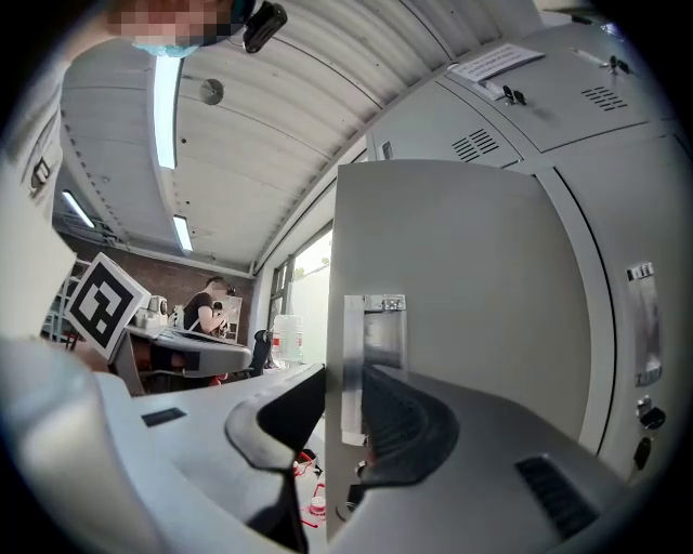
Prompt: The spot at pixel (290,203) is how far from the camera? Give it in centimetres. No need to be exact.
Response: 210 centimetres or so.

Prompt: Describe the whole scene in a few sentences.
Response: A gripper with black-lined jaws is at the shiny handle of an open grey metal cabinet door. To the left, a masked person is close to the camera, and a board with a black and white square marker is in view. Farther back, someone in a dark top is at a desk in a room with a ribbed white ceiling and strip lights.

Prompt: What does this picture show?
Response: It is a fisheye view of a gripper at the handle of a grey metal cabinet door, with people and desks in the room to the left.

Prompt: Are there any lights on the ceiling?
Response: Yes, there are strip lights.

